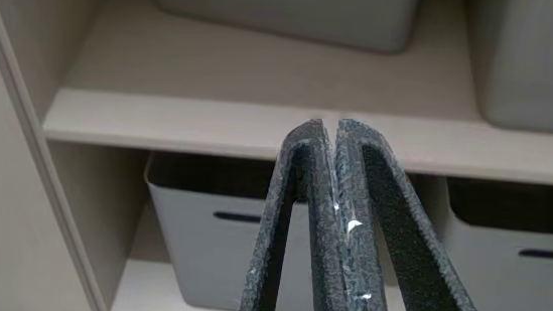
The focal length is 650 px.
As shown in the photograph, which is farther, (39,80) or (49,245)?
(49,245)

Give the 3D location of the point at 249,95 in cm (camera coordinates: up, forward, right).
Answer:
(7.1, 76.4, -3.2)

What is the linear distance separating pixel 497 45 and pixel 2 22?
1.584 ft

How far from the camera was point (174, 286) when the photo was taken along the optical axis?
3.468ft

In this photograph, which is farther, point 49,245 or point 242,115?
point 49,245

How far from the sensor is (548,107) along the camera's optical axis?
69.0cm

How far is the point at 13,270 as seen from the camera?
3.006 ft

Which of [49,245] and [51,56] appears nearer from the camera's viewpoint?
[51,56]

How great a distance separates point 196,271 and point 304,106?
32.9cm

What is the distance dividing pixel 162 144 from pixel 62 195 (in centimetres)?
16.7

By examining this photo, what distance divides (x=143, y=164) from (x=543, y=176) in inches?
25.99

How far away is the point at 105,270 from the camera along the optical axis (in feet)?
3.21

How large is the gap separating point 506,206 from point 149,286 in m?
0.56

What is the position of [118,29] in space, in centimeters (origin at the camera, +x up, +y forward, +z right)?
(16.4, 84.9, -20.5)

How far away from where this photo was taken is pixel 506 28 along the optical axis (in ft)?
2.08

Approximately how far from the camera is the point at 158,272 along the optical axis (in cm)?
107.2

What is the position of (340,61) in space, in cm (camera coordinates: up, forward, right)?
(11.6, 80.8, 7.9)

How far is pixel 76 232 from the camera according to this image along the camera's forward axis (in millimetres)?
855

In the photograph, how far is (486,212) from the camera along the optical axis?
0.87 m

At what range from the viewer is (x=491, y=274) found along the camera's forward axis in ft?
2.76

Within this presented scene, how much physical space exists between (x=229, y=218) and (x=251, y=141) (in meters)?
0.15
